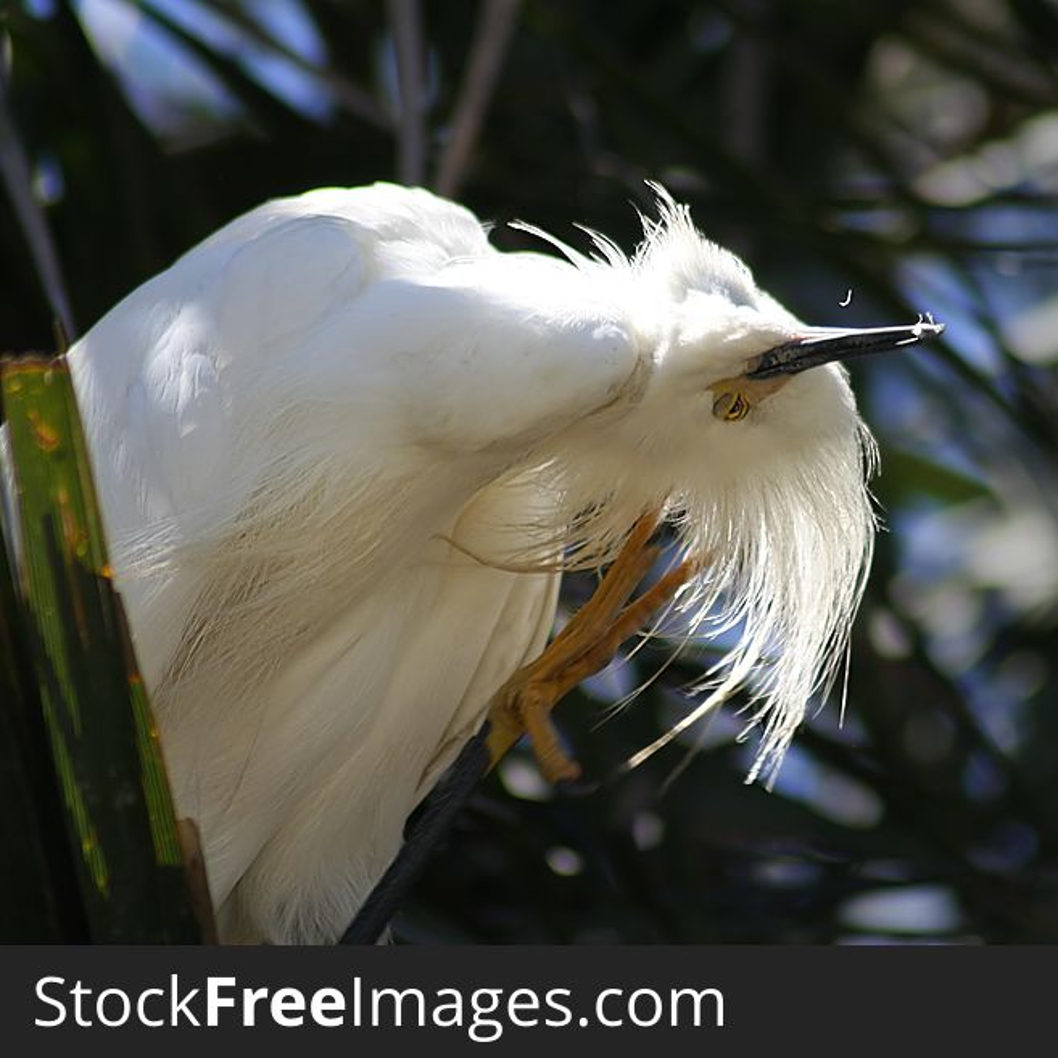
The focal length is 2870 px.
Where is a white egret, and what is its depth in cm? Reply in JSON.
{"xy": [448, 508], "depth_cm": 90.4}
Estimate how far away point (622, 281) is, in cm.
89.1
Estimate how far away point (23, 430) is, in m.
0.652
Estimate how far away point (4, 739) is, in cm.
68.4
